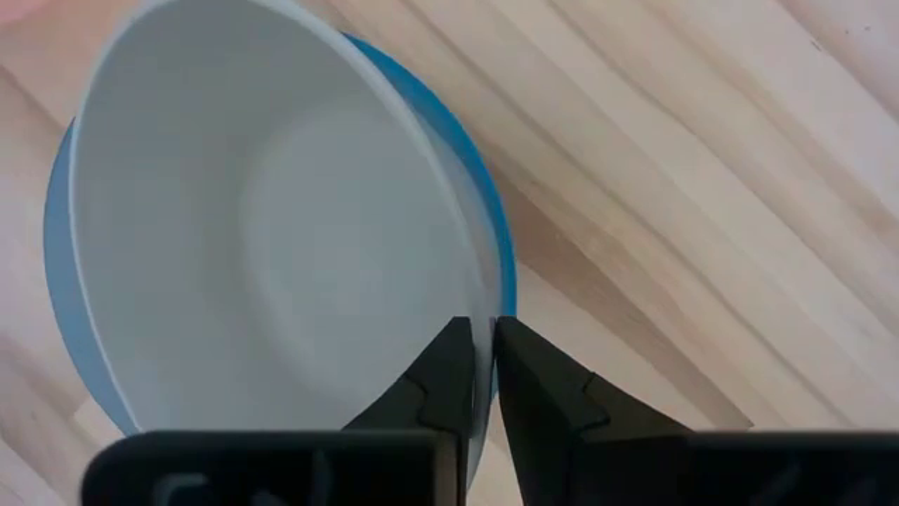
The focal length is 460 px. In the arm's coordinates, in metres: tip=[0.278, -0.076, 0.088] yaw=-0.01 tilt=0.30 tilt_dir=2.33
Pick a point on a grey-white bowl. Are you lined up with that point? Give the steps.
Grey-white bowl: at (281, 224)
Going straight down, the gripper lands at: (516, 264)
Error right in the image ≈ -0.084 m
Error up in the image ≈ 0.021 m
Image right, in the arm's axes = (cos(yaw), sin(yaw)) = (cos(-0.01), sin(-0.01)) = (1.000, -0.010)
Image up, in the arm's axes = (-sin(yaw), cos(yaw)) = (0.010, 1.000)
Move = error right × image right + error up × image up = -0.084 × (1.000, -0.010) + 0.021 × (0.010, 1.000) = (-0.084, 0.022) m
Goal = tip + move = (0.278, -0.076) + (-0.084, 0.022) = (0.194, -0.054) m
Distance to move = √((-0.084)² + 0.022²) = 0.087 m
Lined up (within 0.02 m)? 0.087 ≥ 0.02, so no
